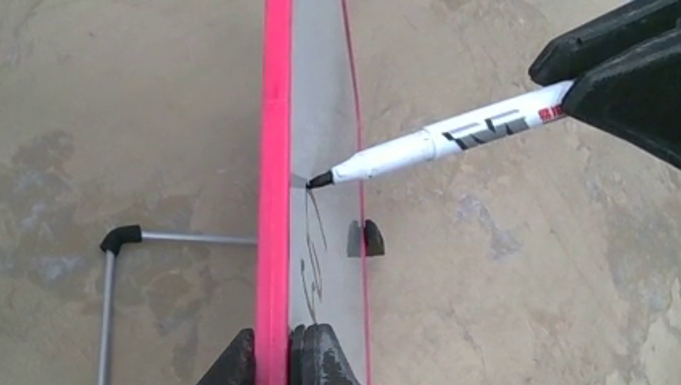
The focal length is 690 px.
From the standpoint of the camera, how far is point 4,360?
13.96 inches

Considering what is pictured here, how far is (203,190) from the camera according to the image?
1.452 feet

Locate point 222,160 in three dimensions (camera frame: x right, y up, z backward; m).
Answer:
(-0.078, 0.021, -0.458)

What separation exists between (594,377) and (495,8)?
0.331 meters

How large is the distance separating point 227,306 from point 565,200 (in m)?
0.290

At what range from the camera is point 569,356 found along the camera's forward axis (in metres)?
0.484

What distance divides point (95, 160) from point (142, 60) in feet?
0.279

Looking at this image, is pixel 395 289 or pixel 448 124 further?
pixel 395 289

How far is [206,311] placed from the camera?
1.333 feet

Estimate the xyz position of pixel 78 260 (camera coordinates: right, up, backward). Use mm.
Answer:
(-151, -39, -393)

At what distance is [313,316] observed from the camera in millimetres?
164

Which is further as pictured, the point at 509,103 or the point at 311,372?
the point at 509,103

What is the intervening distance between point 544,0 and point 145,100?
15.72 inches

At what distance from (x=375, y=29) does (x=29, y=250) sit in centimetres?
31.7

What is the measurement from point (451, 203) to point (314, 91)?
13.30 inches

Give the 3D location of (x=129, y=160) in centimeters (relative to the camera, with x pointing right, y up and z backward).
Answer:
(-13.3, 2.0, -43.4)

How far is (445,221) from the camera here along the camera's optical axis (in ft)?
1.639

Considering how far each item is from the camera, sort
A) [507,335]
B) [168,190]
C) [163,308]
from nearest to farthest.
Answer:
[163,308] < [168,190] < [507,335]

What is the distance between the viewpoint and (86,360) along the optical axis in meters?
0.370

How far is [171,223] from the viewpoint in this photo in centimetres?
42.4

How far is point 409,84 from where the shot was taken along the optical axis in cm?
54.9

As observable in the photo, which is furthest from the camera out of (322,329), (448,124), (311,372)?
(448,124)

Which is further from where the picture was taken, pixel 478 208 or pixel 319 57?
pixel 478 208
